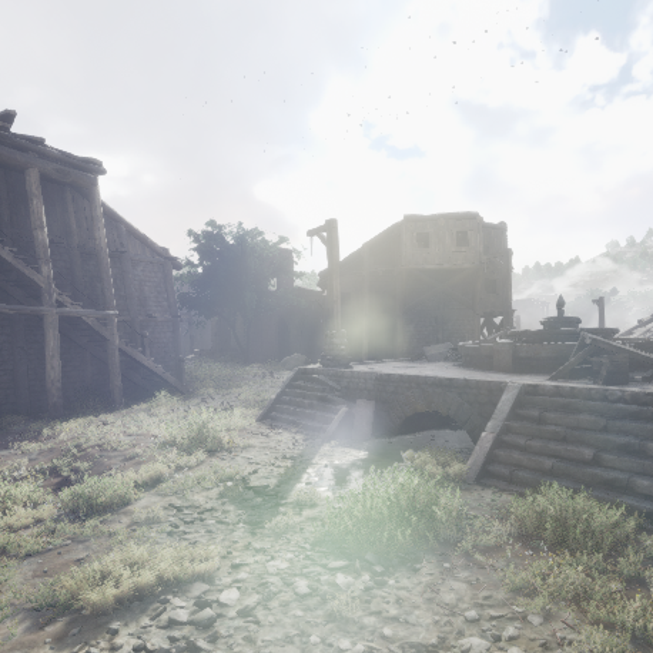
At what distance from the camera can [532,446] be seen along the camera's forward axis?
24.5 feet

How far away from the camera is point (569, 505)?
5449 millimetres

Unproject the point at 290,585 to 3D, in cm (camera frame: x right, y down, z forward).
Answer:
(-39, 276, 460)

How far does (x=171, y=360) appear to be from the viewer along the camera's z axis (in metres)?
23.8

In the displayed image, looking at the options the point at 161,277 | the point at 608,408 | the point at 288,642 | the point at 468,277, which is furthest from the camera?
the point at 468,277

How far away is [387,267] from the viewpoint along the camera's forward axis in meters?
30.2

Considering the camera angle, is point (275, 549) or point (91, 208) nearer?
point (275, 549)

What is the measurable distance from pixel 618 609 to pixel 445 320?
86.6ft

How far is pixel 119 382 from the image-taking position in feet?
60.4

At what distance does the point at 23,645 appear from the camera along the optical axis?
3.89m

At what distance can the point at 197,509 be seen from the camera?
6947 mm

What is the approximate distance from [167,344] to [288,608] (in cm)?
2082

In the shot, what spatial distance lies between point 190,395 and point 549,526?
18266 mm

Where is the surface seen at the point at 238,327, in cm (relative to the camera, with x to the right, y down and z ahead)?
(-816, 31, 4376)

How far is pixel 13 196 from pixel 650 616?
71.1ft

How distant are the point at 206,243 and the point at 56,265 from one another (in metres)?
16.4

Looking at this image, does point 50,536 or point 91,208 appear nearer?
point 50,536

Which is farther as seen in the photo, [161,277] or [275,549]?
[161,277]

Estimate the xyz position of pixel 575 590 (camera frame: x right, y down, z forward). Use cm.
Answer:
(246, 262, 412)

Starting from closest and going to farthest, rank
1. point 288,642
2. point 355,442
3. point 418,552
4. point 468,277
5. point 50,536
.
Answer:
point 288,642
point 418,552
point 50,536
point 355,442
point 468,277

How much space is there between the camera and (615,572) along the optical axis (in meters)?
4.19

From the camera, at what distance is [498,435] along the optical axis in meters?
8.07

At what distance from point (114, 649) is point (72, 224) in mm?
19517
